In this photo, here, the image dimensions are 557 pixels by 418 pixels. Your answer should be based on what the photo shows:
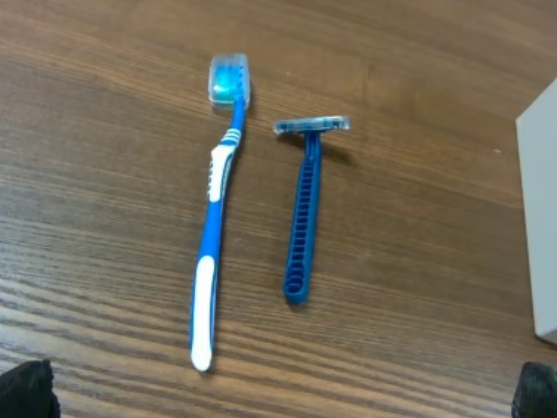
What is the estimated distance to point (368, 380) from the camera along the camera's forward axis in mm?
216

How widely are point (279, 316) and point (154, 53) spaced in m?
0.181

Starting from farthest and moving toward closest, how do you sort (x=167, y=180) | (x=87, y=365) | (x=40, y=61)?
(x=40, y=61), (x=167, y=180), (x=87, y=365)

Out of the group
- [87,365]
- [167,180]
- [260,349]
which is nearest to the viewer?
[87,365]

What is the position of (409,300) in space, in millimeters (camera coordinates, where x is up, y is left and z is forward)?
(-48, -68, 247)

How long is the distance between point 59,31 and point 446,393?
0.956ft

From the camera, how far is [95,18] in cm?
30.1

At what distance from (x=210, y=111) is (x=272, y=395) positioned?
16.3 cm

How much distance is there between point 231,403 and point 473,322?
136mm

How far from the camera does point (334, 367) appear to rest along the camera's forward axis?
0.707 ft

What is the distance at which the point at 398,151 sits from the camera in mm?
309

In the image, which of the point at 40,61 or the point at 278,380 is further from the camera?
the point at 40,61

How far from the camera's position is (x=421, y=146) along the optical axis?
1.045 ft

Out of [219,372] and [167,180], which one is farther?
[167,180]

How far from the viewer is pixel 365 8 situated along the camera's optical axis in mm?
399

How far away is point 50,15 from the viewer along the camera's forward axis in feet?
0.958

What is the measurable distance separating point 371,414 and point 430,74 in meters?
0.265

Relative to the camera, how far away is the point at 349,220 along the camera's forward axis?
0.870 ft

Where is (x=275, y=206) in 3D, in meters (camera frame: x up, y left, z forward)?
(0.001, 0.001, 0.257)

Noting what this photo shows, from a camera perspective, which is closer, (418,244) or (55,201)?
(55,201)

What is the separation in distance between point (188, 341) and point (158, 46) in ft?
0.625

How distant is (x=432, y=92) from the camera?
0.358 metres

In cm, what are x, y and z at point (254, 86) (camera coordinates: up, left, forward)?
(7.8, 1.5, 30.6)
